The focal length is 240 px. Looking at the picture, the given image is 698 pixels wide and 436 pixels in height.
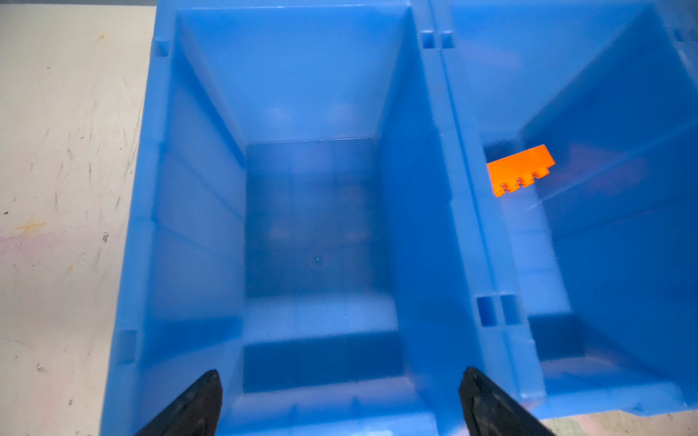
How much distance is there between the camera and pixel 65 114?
24.1 centimetres

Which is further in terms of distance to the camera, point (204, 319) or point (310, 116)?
point (310, 116)

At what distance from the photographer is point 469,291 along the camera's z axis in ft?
0.333

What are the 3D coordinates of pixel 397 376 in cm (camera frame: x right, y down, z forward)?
(4.4, 10.4, 19.1)

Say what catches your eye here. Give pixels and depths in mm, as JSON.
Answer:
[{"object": "bright blue plastic bin walls", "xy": [197, 226], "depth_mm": 138}]

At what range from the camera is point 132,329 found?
0.311 ft

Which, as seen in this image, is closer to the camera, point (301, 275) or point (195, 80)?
point (195, 80)

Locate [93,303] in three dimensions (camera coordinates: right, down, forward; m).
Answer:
(-0.202, 0.053, 0.199)

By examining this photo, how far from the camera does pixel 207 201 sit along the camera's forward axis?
0.153m

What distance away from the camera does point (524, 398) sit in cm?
9.1

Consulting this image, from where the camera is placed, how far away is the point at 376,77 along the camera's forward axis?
0.589 ft

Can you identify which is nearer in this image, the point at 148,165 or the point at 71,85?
the point at 148,165

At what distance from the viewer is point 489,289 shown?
0.330 feet

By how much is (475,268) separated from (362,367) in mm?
129

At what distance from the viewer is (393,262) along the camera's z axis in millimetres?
202

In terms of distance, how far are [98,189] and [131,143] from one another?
0.050 m

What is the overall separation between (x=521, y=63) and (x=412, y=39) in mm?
95

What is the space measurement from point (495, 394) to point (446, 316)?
0.147 feet
